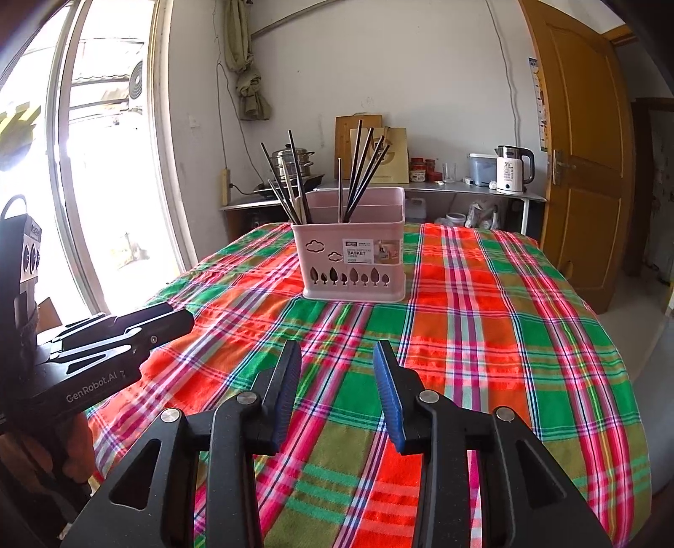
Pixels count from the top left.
How much is the distance from the point at (280, 143) to the point at (236, 309) in meters? Leave out the unit.
1.68
Is the point at (437, 478) more in the foreground than the point at (236, 309)? (Y/N)
Y.
Do you think the point at (495, 229) or the point at (280, 143) is closer to the camera?
point at (495, 229)
